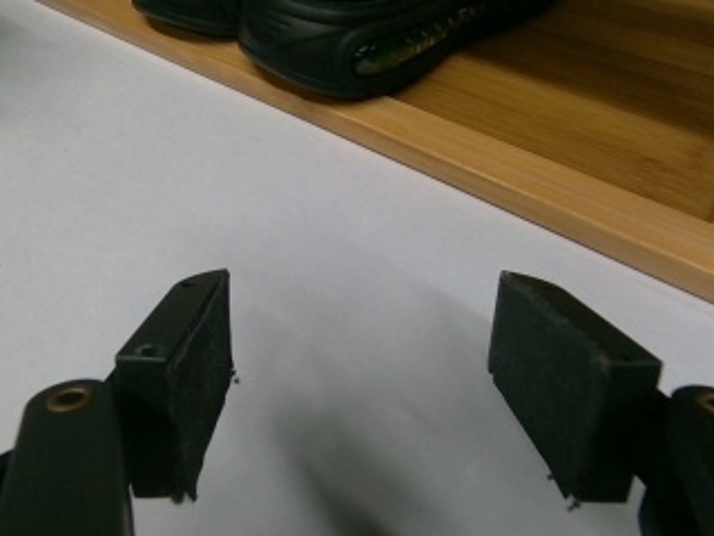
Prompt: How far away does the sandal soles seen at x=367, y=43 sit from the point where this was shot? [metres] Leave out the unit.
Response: 0.170

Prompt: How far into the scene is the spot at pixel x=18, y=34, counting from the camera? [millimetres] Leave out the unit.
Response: 239

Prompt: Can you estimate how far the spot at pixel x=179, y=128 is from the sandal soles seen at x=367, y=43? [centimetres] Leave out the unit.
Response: 8.2

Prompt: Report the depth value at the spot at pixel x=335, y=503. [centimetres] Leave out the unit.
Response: 11.2

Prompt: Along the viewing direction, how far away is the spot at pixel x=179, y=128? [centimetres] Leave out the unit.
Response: 19.2

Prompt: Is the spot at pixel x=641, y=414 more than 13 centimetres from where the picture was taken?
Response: No

